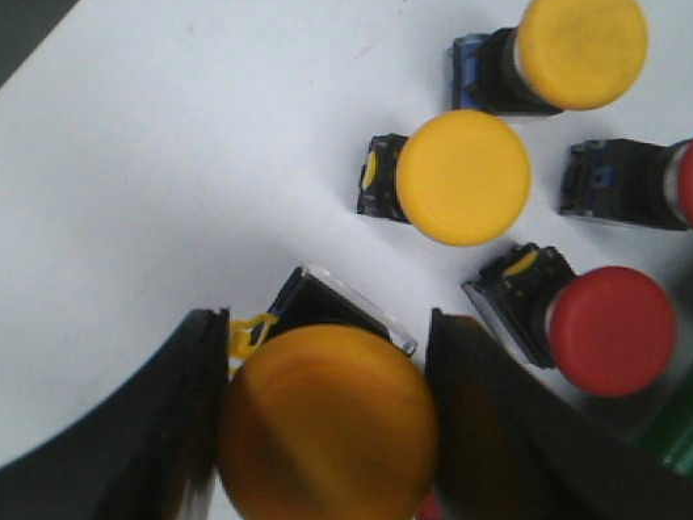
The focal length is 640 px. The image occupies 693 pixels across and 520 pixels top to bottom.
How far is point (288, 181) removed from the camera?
0.247m

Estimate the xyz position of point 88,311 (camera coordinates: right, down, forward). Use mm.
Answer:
(-95, 19, 239)

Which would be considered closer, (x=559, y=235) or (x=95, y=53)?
(x=95, y=53)

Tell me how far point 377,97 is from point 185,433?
0.187 m

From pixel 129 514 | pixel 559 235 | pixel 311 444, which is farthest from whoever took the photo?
pixel 559 235

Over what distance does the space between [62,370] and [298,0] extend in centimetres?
16.4

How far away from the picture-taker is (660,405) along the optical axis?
0.892ft

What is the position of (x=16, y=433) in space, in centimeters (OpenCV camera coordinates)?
(-12.0, 6.3, 23.8)

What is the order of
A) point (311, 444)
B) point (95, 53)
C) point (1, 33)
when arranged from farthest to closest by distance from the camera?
1. point (1, 33)
2. point (95, 53)
3. point (311, 444)

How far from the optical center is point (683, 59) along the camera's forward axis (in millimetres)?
268

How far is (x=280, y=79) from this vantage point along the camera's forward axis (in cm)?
24.3

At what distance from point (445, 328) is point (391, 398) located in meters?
0.017

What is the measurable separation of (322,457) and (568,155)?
0.639 ft

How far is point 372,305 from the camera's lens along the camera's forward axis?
252 mm

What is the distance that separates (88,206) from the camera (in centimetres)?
23.5

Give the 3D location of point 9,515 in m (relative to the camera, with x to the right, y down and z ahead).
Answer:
(-0.030, 0.023, 0.059)

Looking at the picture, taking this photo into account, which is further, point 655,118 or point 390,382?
point 655,118

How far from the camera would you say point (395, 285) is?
259 millimetres

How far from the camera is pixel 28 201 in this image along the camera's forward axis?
231mm

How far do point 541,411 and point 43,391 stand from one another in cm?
20.4

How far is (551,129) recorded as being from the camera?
10.26 inches

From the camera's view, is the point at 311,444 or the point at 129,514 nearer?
the point at 129,514

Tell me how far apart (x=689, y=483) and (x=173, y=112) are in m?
0.208
